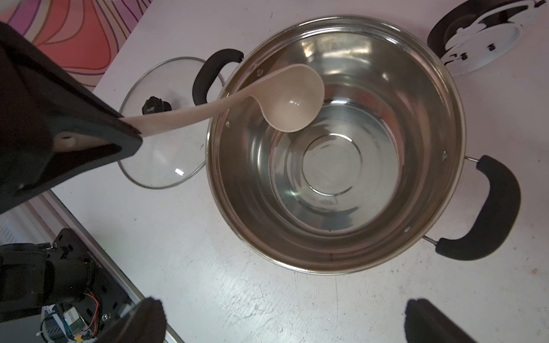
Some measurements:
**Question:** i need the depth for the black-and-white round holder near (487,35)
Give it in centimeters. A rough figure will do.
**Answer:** 27

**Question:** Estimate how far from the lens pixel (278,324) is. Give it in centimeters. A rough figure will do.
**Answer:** 34

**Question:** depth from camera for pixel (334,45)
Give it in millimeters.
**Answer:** 304

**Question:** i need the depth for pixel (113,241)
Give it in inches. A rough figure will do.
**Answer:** 18

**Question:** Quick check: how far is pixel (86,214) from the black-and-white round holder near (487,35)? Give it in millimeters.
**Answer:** 673

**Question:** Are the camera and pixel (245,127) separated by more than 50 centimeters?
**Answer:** nope

